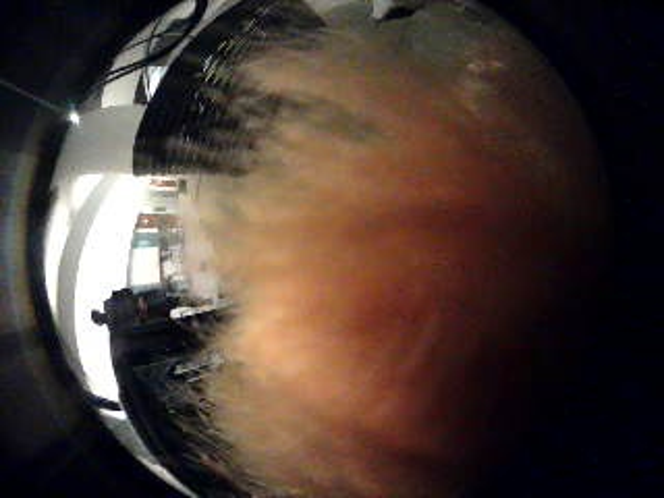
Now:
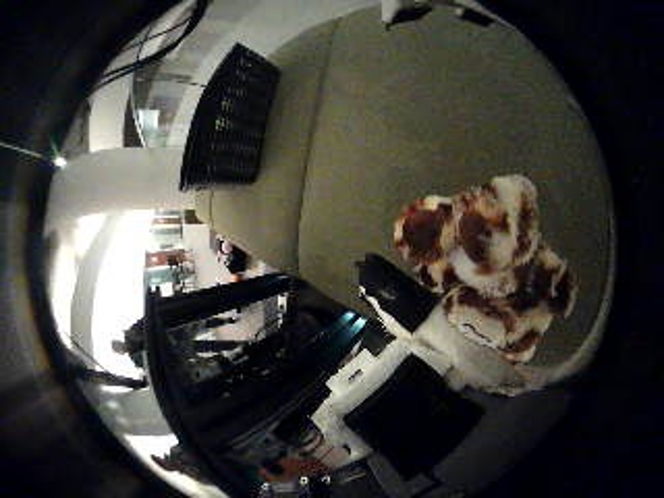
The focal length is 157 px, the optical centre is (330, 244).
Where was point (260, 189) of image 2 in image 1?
[253, 193]
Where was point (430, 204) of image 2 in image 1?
moved
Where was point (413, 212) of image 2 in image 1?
moved
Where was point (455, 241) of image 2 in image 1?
moved
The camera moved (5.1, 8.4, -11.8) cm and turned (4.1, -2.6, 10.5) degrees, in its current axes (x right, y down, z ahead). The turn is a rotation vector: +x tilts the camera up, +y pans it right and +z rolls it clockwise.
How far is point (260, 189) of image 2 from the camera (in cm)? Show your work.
Same point in image 1: (253, 193)
Lens distortion: too large to triangulate
Depth ≈ 31.0 cm
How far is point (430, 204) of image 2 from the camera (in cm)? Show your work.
Same point in image 1: it moved, so can't triangulate
Depth ≈ 8.8 cm
